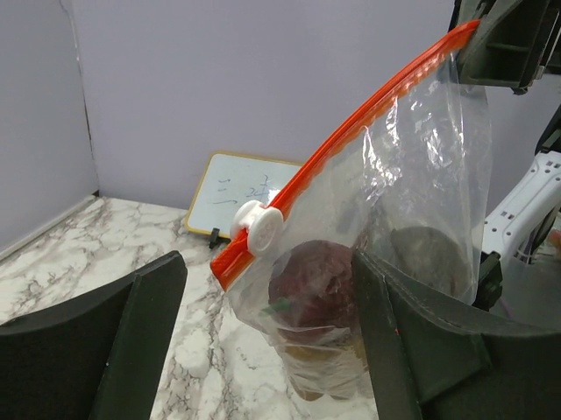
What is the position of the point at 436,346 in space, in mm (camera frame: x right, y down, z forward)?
(31, 27, 70)

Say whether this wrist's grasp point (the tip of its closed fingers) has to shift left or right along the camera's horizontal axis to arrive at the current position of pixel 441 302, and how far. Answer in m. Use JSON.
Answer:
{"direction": "right", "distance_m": 0.047}

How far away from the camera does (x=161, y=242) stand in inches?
27.07

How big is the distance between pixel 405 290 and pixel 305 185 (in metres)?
0.07

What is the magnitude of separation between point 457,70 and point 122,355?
0.22 metres

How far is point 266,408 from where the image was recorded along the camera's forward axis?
406 millimetres

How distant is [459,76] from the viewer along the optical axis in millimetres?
201

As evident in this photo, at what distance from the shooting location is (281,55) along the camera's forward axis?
69.3cm

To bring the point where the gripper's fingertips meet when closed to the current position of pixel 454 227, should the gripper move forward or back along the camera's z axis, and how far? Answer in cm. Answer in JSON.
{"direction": "forward", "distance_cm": 4.6}

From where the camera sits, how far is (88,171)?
832 mm

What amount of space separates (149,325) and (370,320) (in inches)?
2.90

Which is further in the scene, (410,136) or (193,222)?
(193,222)

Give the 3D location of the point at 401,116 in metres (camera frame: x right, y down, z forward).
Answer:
(0.058, -0.048, 0.169)

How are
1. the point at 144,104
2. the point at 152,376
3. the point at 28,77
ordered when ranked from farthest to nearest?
the point at 144,104
the point at 28,77
the point at 152,376

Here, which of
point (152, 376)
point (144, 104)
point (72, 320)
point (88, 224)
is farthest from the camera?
point (144, 104)

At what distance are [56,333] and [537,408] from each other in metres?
0.08

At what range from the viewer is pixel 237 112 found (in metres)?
0.76

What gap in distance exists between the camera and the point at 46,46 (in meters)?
0.65

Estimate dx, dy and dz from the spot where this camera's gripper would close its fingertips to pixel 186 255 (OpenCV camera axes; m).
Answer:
(-0.180, 0.059, 0.511)

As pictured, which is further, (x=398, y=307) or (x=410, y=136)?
(x=410, y=136)

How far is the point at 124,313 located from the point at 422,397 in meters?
0.08

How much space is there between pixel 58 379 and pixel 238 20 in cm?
73.9

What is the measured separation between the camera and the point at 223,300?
56.0 centimetres

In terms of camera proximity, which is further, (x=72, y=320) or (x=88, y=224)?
(x=88, y=224)

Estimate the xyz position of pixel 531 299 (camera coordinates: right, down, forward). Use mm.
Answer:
(467, 160, 641)

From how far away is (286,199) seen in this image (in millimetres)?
148

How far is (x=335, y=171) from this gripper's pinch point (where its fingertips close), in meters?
0.05
